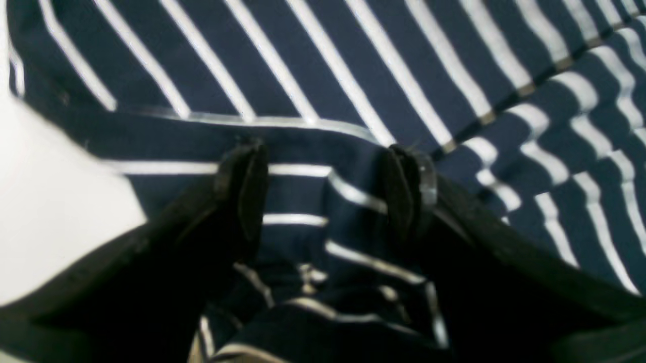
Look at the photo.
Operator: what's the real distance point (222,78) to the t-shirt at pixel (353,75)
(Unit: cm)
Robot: About 6.8 cm
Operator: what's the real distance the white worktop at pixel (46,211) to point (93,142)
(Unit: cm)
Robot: About 6.1 cm
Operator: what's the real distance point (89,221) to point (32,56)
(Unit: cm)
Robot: About 9.2 cm
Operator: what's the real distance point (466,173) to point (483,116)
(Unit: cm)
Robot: About 4.0 cm
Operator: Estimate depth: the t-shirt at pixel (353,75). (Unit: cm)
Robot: About 14.6 cm
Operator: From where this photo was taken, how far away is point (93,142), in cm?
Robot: About 13.2 cm
